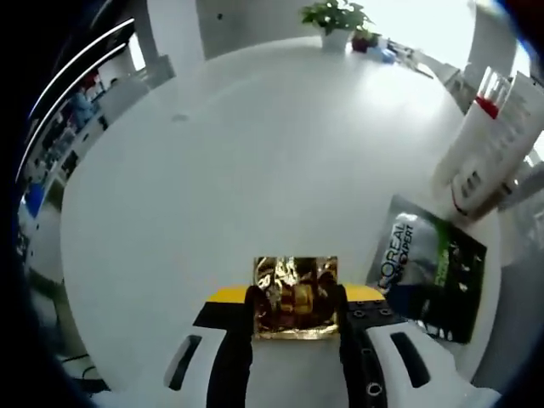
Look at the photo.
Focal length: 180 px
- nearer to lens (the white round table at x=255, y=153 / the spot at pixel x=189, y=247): The spot at pixel x=189, y=247
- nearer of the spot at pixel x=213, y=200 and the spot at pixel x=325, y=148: The spot at pixel x=213, y=200
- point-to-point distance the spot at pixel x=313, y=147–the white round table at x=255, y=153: 2.6 inches
